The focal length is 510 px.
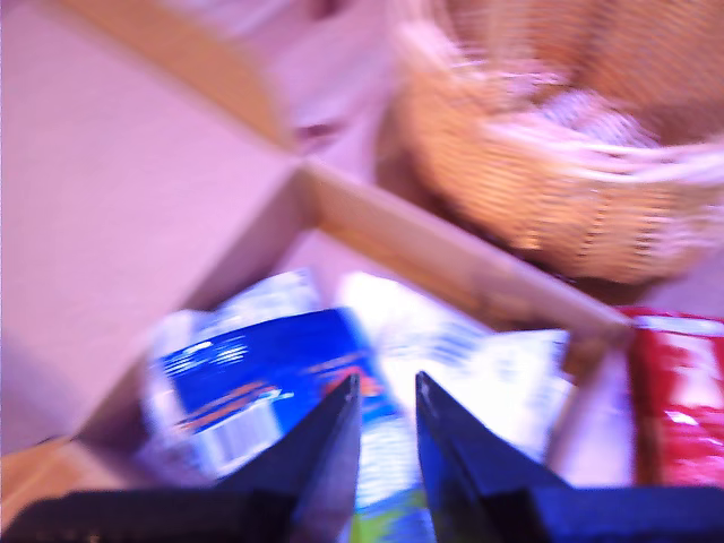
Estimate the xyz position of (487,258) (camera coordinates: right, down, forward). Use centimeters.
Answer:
(6.3, -1.0, 27.5)

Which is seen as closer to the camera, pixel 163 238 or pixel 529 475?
pixel 529 475

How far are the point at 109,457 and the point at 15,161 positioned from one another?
169mm

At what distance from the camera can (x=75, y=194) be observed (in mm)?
282

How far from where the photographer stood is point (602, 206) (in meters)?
0.242

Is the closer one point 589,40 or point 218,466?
point 218,466

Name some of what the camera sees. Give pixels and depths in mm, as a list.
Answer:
- woven basket (565,194): 248 mm
- shiny blue bag (255,379): 263 mm
- whitish-silver bag (475,363): 273 mm
- cardboard box (113,203): 283 mm

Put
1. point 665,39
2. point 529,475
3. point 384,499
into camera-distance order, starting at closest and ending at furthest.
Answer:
point 529,475 < point 384,499 < point 665,39

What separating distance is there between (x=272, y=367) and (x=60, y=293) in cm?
11.5

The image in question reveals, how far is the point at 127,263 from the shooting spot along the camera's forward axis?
275 millimetres

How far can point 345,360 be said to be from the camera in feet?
0.901

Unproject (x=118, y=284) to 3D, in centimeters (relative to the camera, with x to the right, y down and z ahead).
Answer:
(-13.2, 0.4, 27.1)

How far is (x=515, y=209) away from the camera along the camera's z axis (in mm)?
280

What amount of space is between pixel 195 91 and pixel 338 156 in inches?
4.56

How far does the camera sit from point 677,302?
320 millimetres

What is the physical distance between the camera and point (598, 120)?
1.213 feet

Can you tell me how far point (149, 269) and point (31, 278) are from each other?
2.28 inches

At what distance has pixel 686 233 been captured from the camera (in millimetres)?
253
